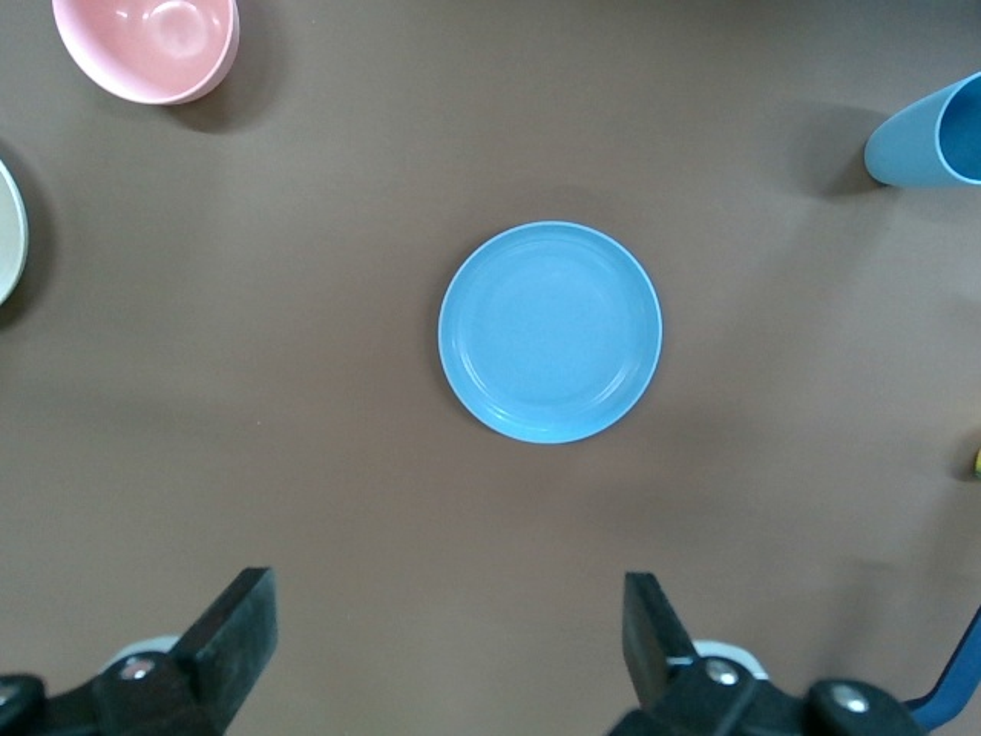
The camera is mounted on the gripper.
### Compute the lateral displacement of the blue plate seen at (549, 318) from the center of the fingertips.
Right by 6.5 centimeters

### Let me know the depth of the blue plate.
54.1 centimeters

### How far is the blue plate displaced vertically from the end effector's aim, in the end effector frame?
Up by 6.3 centimeters

